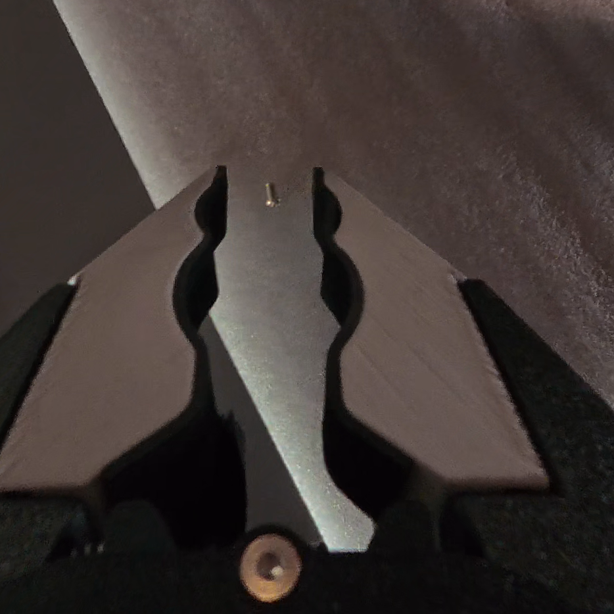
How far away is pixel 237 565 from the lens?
0.184ft

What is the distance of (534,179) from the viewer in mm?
178

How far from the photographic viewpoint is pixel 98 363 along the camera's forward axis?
0.258 feet

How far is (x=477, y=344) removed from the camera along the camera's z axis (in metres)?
0.085

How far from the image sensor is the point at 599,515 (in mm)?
67
